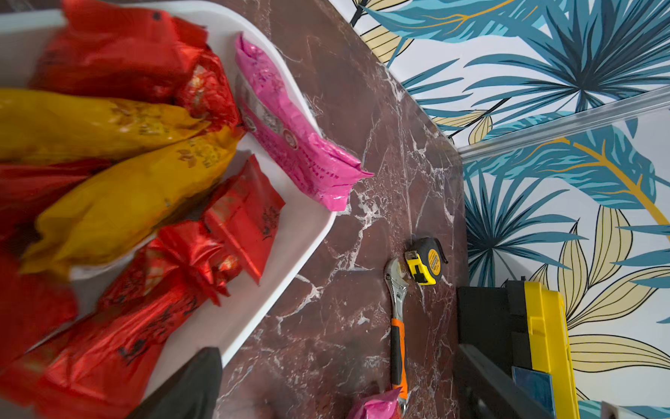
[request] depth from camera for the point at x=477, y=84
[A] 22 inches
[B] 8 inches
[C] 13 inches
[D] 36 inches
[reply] A
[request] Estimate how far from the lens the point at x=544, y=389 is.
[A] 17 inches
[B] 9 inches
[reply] A
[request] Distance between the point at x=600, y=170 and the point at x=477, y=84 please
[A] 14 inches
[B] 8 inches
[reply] A
